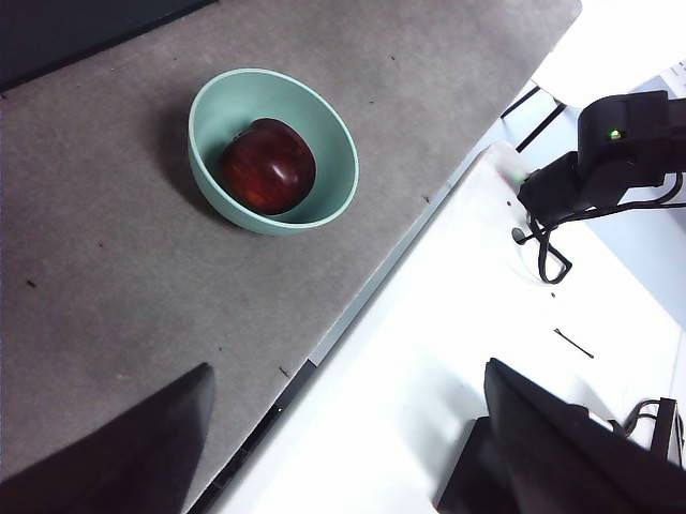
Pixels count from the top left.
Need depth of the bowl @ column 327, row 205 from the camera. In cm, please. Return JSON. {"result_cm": 35.2}
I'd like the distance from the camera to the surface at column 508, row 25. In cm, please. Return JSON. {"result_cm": 64.6}
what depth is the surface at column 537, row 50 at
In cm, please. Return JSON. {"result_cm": 66.2}
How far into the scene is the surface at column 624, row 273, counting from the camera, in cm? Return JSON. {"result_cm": 56.7}
